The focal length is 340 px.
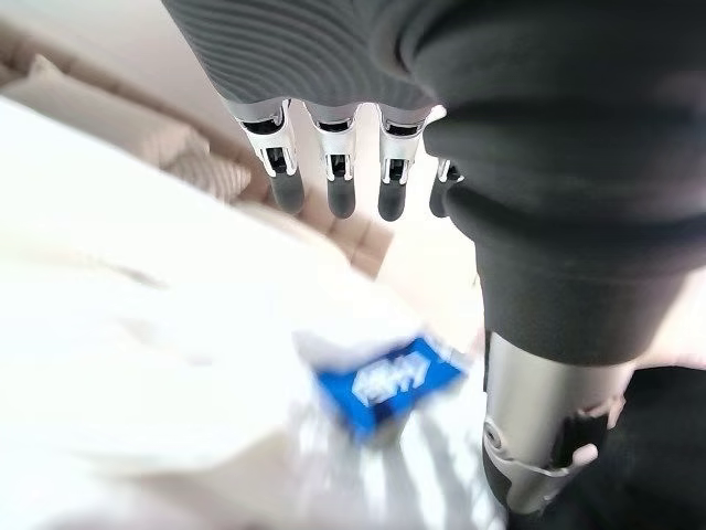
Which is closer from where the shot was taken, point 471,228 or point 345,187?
point 471,228

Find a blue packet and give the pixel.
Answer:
(385, 381)

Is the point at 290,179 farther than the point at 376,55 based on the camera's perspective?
Yes

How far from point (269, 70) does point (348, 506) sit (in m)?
0.134

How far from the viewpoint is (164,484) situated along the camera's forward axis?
0.109 meters

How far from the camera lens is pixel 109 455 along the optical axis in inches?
4.23

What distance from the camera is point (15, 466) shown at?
87 millimetres

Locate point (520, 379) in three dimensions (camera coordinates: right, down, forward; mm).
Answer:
(31, 18, 66)

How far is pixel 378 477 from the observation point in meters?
0.136

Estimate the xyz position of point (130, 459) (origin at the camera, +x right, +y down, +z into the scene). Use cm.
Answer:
(-7.4, 5.7, 11.0)

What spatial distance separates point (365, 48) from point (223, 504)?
130 mm

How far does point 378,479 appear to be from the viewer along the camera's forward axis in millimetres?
135

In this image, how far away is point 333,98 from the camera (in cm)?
8.4

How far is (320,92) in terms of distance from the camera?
0.083 m

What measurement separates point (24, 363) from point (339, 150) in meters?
0.141

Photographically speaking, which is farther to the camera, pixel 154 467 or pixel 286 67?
pixel 154 467

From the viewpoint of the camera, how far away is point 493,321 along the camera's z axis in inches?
2.65

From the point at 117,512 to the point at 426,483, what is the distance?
10.2 cm
